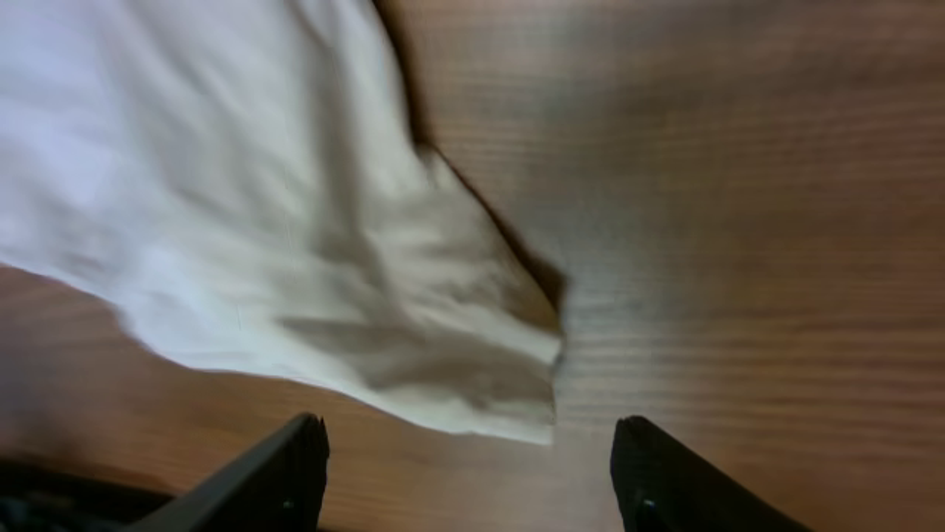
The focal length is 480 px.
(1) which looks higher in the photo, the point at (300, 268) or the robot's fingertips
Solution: The point at (300, 268).
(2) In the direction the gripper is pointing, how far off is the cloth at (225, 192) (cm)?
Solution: 13.9cm.
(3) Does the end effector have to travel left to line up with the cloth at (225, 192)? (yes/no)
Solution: Yes.
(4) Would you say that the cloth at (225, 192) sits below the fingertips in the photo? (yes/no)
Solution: No.
